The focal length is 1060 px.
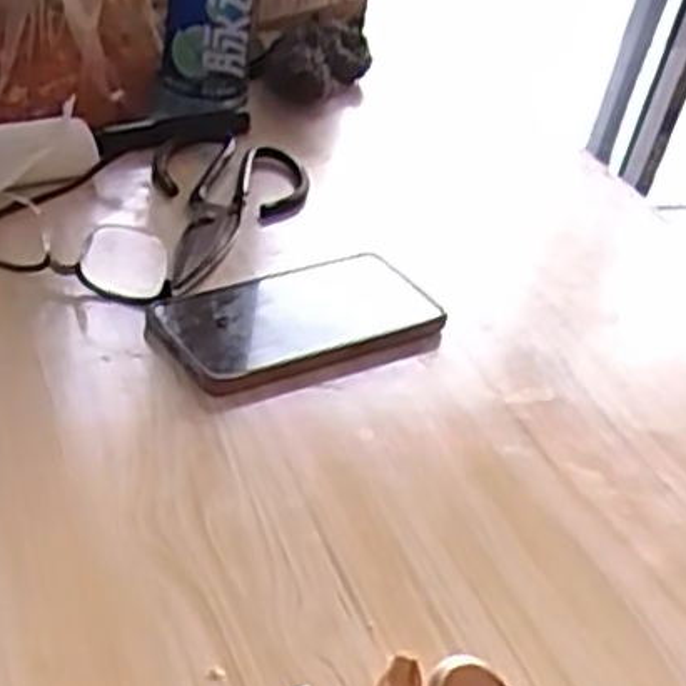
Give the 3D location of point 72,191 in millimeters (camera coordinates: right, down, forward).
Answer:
(-174, -98, 666)

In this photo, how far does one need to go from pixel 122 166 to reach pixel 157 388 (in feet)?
0.741

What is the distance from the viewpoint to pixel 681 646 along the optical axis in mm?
460

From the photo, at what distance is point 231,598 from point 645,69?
67.91 inches

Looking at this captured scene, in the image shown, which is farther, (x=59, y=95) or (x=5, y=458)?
(x=59, y=95)

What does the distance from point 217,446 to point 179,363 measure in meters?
0.059

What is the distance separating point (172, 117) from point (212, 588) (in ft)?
1.349

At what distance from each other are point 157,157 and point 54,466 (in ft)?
0.992

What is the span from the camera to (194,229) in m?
0.652

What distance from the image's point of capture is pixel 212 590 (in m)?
0.438

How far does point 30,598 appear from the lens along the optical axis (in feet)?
1.348

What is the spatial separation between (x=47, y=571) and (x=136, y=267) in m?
0.251

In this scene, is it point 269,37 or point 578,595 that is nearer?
point 578,595

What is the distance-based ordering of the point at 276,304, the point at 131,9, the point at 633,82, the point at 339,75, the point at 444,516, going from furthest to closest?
the point at 633,82, the point at 339,75, the point at 131,9, the point at 276,304, the point at 444,516

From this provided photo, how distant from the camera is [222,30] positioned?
28.92 inches

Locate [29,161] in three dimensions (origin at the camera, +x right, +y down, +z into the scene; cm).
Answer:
(-19.3, -11.2, 63.5)

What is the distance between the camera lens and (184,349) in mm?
549

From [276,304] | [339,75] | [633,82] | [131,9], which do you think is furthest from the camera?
[633,82]

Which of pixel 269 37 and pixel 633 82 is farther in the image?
pixel 633 82

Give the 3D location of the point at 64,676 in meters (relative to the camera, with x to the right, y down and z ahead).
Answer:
(-0.104, 0.125, 0.386)

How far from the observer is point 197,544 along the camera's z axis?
1.498 feet

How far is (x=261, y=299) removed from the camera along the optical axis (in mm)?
593

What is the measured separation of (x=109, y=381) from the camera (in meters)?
0.532
